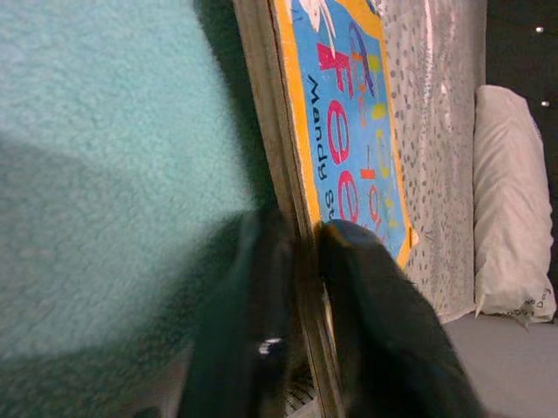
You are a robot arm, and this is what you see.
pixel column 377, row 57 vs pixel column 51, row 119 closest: Pixel column 51, row 119
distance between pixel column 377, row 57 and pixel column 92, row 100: 18.3 centimeters
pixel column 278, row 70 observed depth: 8.6 centimeters
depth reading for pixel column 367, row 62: 18.2 centimeters
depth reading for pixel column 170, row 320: 7.8 centimeters
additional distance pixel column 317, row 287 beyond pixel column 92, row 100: 3.1 centimeters
